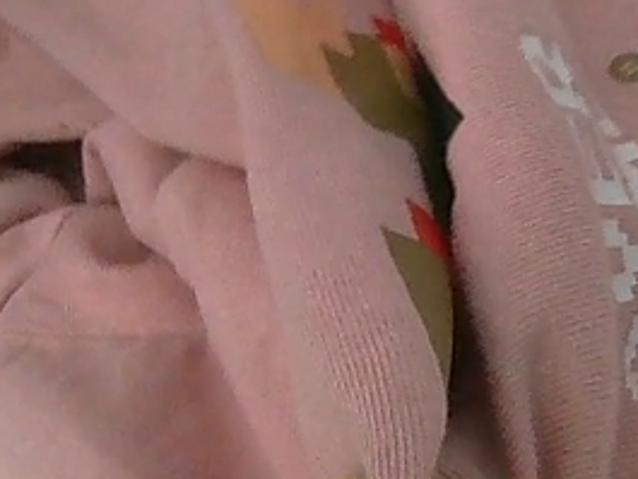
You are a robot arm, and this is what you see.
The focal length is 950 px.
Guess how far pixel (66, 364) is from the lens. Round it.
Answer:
18 cm
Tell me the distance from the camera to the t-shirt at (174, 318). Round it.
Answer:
18 cm
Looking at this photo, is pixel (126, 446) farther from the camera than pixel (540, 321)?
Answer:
yes
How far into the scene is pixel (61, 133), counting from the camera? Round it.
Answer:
23 cm
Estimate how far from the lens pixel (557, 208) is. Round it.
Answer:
11 cm
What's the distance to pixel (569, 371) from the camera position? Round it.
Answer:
11 cm
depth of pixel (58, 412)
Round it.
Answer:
18 cm
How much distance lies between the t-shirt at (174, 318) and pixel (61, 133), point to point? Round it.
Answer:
7 cm
